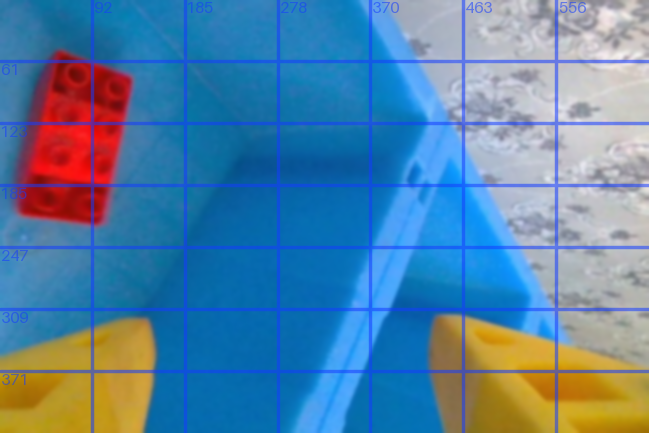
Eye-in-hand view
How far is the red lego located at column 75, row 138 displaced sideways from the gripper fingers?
Maybe 3.2 inches to the left.
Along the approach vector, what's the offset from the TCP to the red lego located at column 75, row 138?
Roughly 3.7 inches ahead of the tips.
